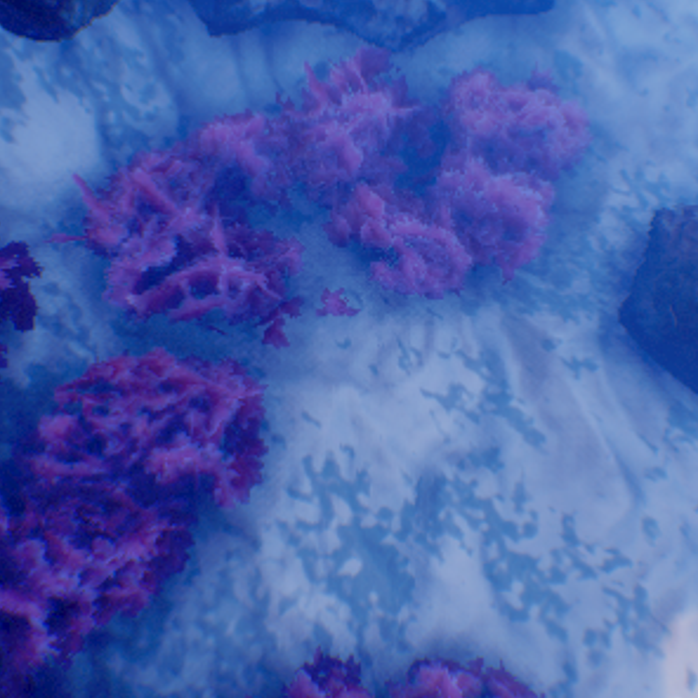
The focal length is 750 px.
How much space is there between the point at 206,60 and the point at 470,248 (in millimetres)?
3462

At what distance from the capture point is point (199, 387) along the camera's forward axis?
19.6ft

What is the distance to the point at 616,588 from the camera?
6945 mm

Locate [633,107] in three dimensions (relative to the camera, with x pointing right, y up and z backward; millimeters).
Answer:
(3684, 3156, -9302)

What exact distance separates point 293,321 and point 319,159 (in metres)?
1.84

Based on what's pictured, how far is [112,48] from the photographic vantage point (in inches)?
285

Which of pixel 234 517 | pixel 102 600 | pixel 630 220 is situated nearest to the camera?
pixel 102 600

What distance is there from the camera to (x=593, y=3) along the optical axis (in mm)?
9653

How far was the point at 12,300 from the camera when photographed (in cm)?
559

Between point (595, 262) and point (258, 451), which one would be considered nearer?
point (258, 451)

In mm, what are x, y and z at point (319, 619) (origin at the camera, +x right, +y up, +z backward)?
(-216, -2060, -6265)

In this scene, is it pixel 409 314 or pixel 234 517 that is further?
pixel 409 314

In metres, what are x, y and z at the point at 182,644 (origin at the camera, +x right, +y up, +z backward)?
(-1.17, -2.04, -5.72)

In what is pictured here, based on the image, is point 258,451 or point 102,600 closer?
point 102,600

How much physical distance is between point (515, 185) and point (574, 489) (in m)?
3.28

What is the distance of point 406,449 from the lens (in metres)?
6.94

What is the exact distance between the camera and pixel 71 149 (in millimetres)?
6710

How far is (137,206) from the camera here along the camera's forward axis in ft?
21.6

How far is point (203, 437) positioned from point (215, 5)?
15.5ft

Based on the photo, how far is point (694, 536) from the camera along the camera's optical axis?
7.24 m

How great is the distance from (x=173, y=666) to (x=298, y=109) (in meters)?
5.20

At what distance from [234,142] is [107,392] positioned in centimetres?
279

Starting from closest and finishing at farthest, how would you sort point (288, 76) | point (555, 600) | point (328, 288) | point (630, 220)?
point (555, 600) → point (328, 288) → point (288, 76) → point (630, 220)
